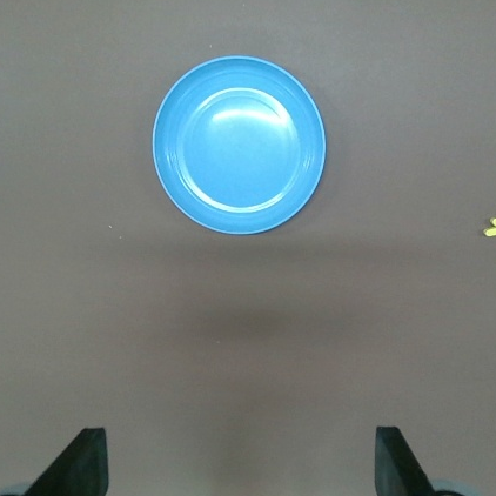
[request] Is the blue plate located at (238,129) to the gripper's left or to its right?
[reply] Pretty sure it's left.
[request] Can you tell how far the blue plate is from the camera in inches?
[reply] Somewhere near 20.9 inches.
